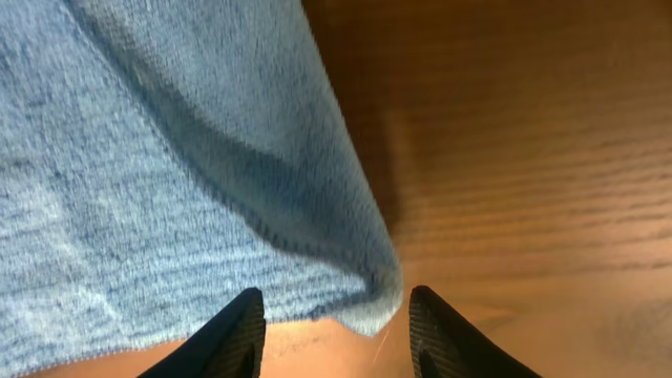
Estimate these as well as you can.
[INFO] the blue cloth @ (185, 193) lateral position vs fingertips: 48 mm to the left
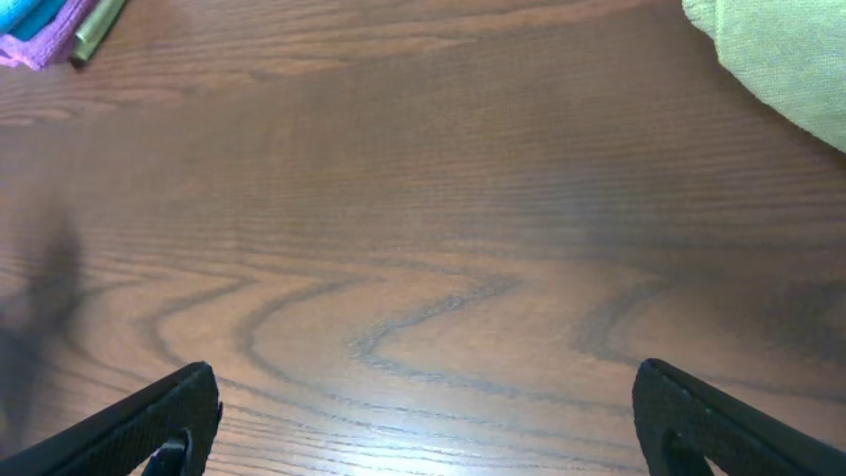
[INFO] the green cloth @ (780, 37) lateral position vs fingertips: 191 mm to the right
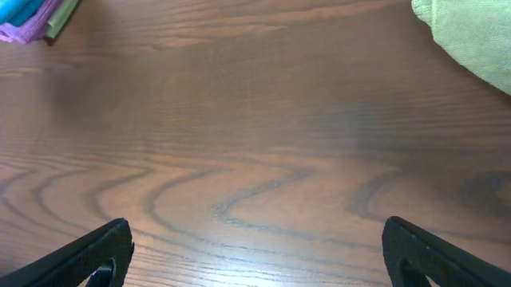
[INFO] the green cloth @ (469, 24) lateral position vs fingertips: 191 mm to the right
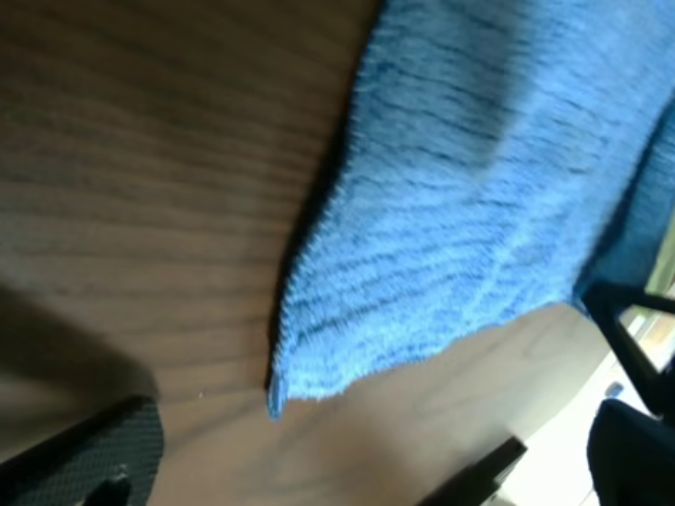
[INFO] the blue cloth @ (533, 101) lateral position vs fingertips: 49 mm to the right
